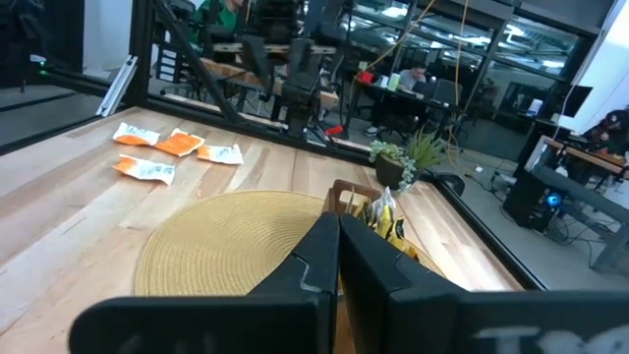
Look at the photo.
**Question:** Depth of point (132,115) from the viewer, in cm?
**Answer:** Approx. 65.3 cm.

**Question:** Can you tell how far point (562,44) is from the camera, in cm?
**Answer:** Approx. 372.0 cm.

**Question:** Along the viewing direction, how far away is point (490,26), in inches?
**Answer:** Approx. 147.8 in.

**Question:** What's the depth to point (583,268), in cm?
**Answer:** Approx. 256.2 cm.

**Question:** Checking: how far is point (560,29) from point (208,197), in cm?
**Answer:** Approx. 476.6 cm.

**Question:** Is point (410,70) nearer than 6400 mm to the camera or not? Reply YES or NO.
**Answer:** YES.

